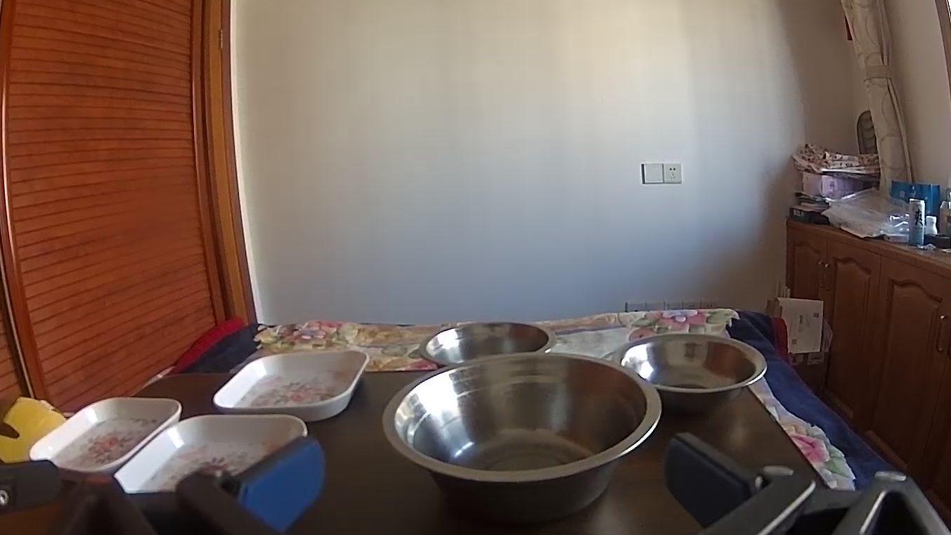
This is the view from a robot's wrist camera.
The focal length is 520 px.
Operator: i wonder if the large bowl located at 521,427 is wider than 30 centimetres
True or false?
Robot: False.
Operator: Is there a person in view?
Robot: No, nobody is visible.
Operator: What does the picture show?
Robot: A dark table holding shiny metal bowls and white floral trays stands in a room with a pale wall, a slatted wooden door and wooden cabinets, with gripper jaws in the foreground.
